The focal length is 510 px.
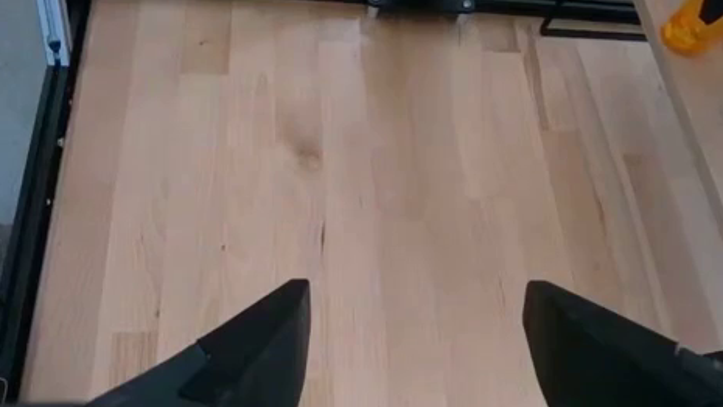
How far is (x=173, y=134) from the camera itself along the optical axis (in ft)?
1.582

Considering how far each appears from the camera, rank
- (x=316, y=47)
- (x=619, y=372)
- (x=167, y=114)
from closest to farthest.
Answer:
(x=619, y=372) < (x=167, y=114) < (x=316, y=47)

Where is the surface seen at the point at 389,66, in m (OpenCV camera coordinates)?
(0.031, -0.151, 0.559)

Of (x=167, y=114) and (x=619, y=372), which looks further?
(x=167, y=114)

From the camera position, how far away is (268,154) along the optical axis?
488 millimetres

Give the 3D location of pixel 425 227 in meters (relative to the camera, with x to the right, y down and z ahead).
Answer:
(0.061, 0.023, 0.480)

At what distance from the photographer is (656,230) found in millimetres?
518

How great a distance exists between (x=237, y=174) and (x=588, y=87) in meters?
0.413

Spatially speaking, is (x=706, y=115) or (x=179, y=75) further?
(x=179, y=75)

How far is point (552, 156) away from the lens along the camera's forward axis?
1.770 feet

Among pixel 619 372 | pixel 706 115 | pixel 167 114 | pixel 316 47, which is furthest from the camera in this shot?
pixel 316 47

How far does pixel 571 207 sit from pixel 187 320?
38.6 cm

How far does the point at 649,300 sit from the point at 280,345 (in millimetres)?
498

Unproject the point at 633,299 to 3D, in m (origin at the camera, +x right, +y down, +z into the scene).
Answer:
(0.263, 0.092, 0.479)

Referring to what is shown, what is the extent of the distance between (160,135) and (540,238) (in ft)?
1.246

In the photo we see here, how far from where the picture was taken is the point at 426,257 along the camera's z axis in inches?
18.38

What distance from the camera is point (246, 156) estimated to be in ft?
1.586

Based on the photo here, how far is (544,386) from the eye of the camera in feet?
0.307

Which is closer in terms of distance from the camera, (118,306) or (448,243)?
(118,306)

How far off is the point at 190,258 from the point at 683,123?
0.422m

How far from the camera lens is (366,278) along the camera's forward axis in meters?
0.449

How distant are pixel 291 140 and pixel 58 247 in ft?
0.740

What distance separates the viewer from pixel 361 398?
40.4 centimetres
